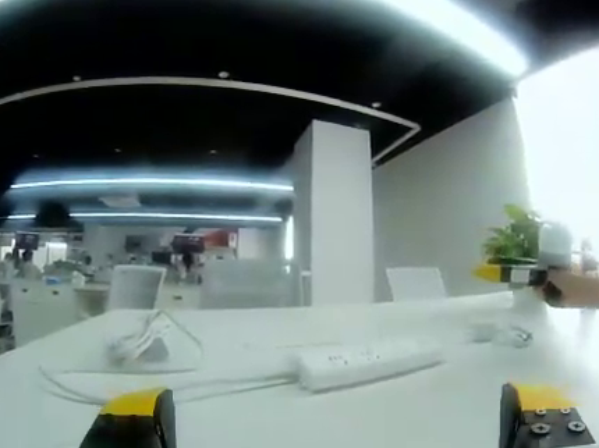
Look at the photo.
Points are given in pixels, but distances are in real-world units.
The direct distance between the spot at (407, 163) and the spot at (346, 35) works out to 1.76 m.
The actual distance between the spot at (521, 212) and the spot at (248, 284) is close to 1.10 m.
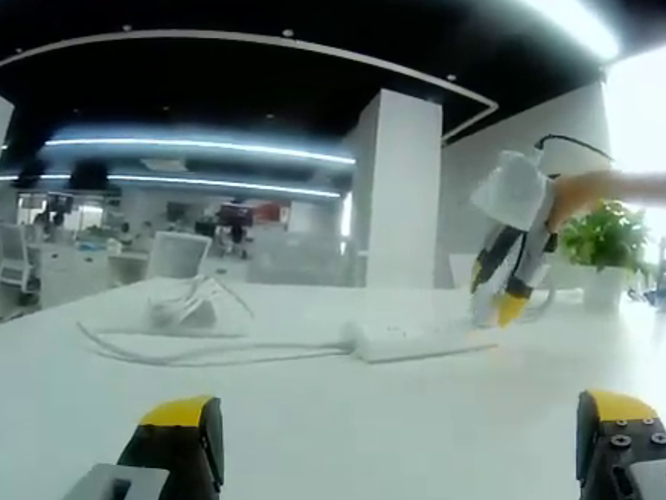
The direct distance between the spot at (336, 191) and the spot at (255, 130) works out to 1.55 m.
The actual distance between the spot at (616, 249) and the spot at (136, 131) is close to 5.39 m.
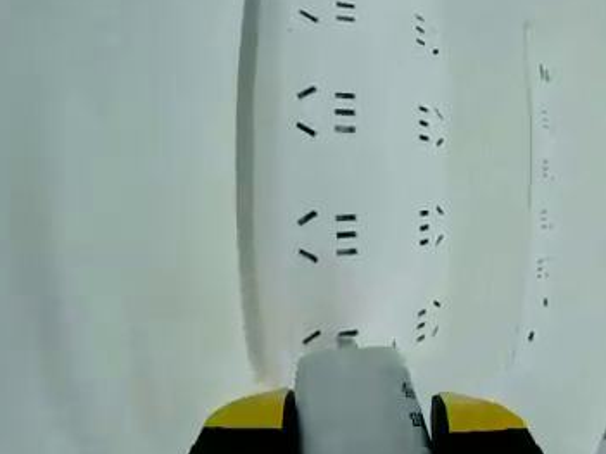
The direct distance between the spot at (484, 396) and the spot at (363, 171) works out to 0.23 m.
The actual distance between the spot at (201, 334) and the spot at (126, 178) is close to 0.07 m.
